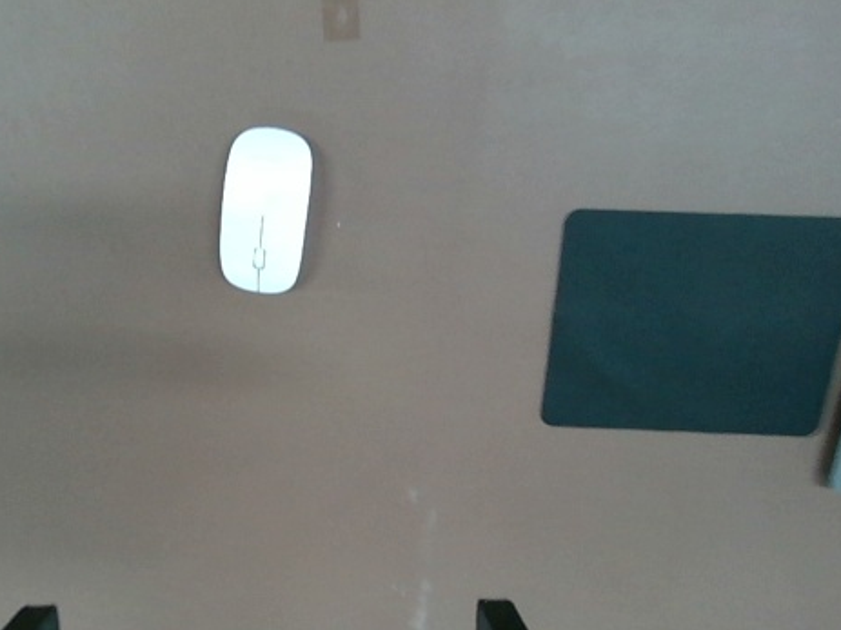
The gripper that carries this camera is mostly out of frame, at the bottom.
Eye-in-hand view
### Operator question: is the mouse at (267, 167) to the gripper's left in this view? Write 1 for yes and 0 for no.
1

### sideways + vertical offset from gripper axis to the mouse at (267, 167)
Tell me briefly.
The gripper should go 23 mm left and 156 mm up.

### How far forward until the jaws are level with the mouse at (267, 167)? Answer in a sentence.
The approach-axis offset between the TCP and the mouse at (267, 167) is 320 mm.

